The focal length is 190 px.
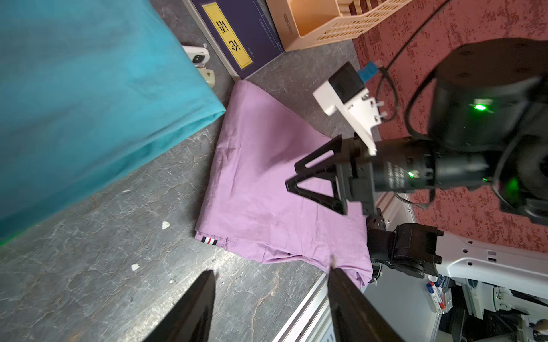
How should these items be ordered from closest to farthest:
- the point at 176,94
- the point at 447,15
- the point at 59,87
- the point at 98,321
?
the point at 59,87
the point at 176,94
the point at 98,321
the point at 447,15

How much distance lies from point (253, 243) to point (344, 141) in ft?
0.599

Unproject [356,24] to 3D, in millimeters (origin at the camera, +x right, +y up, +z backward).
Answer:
(176, 284, -401)

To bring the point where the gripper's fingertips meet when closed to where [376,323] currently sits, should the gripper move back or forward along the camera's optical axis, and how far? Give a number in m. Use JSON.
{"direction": "back", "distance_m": 0.034}

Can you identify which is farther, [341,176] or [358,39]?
[358,39]

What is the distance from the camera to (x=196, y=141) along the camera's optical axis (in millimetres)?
260

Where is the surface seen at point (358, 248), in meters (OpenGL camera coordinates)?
(0.185, -0.160, -0.412)

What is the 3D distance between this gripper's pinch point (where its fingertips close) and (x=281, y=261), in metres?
0.238

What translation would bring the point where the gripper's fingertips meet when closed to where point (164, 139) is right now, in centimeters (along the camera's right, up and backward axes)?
(-7.8, 7.1, -4.3)

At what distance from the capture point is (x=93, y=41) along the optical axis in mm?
107

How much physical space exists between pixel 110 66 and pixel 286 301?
0.361 meters

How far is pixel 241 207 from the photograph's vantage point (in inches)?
10.62

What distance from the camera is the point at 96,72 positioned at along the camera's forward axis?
0.105m

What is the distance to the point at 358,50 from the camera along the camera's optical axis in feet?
1.965

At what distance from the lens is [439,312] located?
691 millimetres

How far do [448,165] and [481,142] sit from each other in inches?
1.34

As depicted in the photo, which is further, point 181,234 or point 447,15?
point 447,15

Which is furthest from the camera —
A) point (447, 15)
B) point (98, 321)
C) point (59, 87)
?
point (447, 15)

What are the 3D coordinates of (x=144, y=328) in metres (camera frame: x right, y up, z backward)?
(-0.141, -0.165, -0.211)

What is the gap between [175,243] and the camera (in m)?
0.236

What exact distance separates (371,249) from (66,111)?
1.645 ft

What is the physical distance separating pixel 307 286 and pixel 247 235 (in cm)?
17.5

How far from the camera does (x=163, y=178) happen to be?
23.4cm

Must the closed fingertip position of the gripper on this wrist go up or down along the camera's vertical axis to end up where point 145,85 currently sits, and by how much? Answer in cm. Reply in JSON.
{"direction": "up", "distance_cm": 9.9}

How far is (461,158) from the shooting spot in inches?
7.35

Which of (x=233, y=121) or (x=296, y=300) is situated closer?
(x=233, y=121)

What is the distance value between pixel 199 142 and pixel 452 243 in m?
0.450
